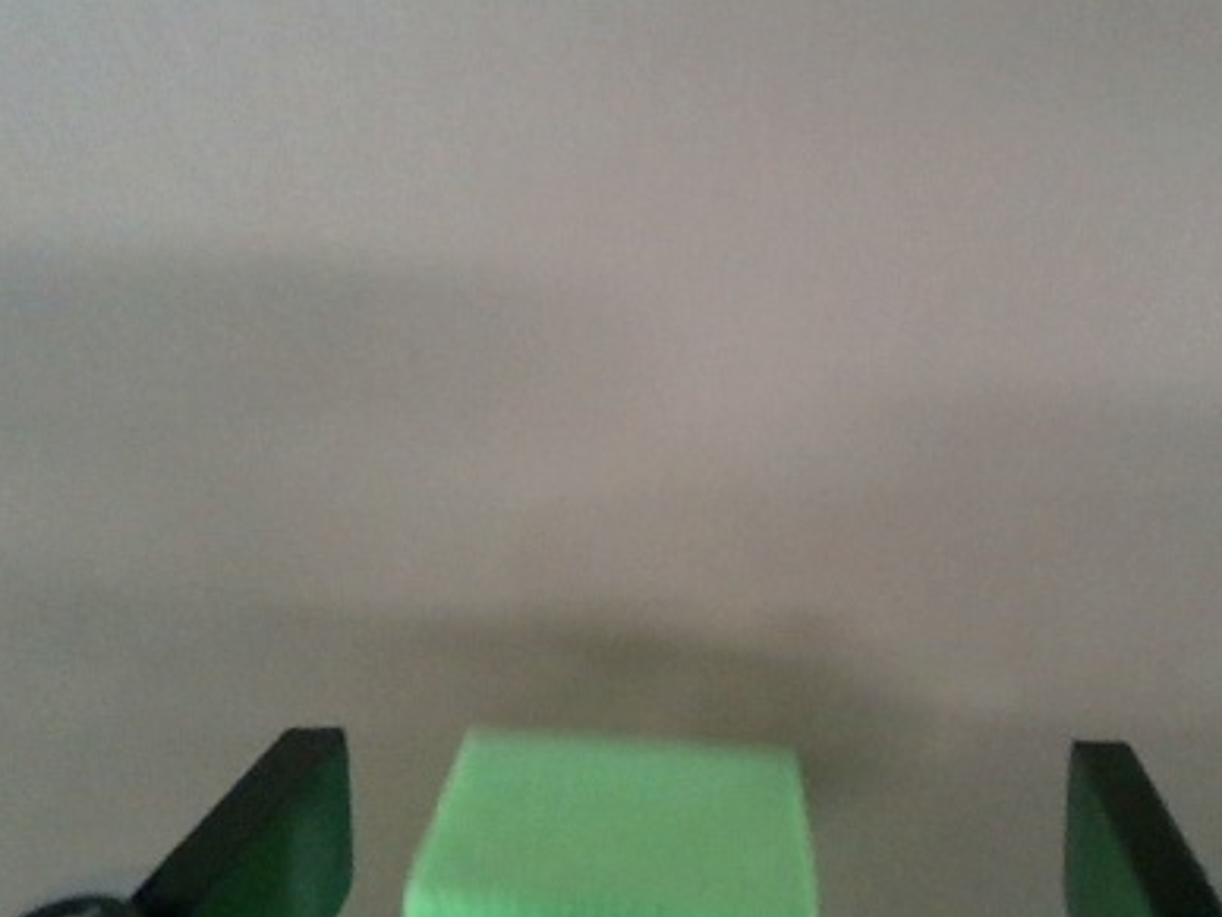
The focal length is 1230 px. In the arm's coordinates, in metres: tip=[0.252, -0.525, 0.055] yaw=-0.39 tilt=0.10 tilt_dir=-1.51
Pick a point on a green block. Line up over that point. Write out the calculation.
Green block: pixel (612, 896)
Where the gripper would land: (717, 620)
Error right in the picture ≈ -0.012 m
Error up in the picture ≈ -0.007 m
Picture right, in the arm's axes = (cos(yaw), sin(yaw)) = (cos(-0.39), sin(-0.39)) = (0.925, -0.380)
Picture up, in the arm's axes = (-sin(yaw), cos(yaw)) = (0.380, 0.925)
Move = error right * picture right + error up * picture up = -0.012 * (0.925, -0.380) + (-0.007) * (0.380, 0.925) = (-0.014, -0.002) m
New position = tip + move = (0.252, -0.525) + (-0.014, -0.002) = (0.238, -0.527) m
Length of the move = sqrt((-0.014)^2 + (-0.002)^2) = 0.014 m
Lined up already (within 0.02 m)? 0.014 < 0.02, so yes
